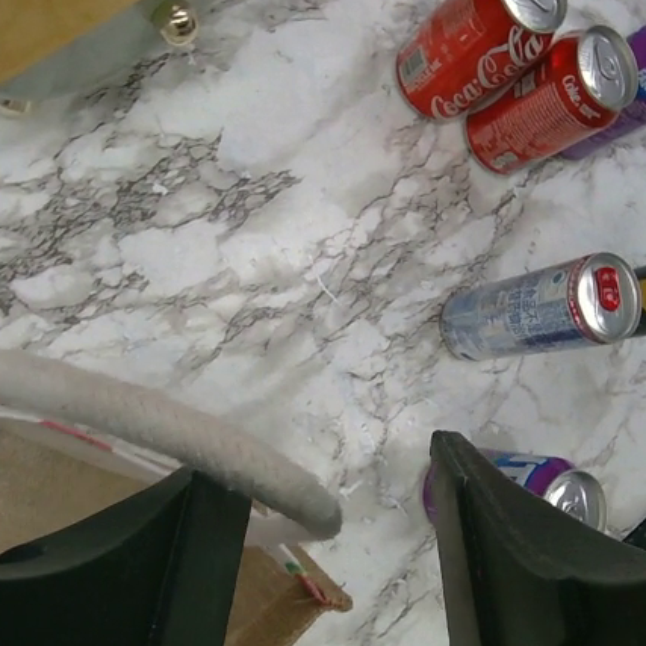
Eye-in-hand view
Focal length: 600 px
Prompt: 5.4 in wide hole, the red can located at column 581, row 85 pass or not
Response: Yes

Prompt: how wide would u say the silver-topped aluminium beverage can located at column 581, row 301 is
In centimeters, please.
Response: Maybe 4.7 cm.

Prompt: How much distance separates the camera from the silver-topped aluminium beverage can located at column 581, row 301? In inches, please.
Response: About 12.8 in.

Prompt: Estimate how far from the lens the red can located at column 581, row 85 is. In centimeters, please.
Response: The red can located at column 581, row 85 sits about 36.3 cm away.

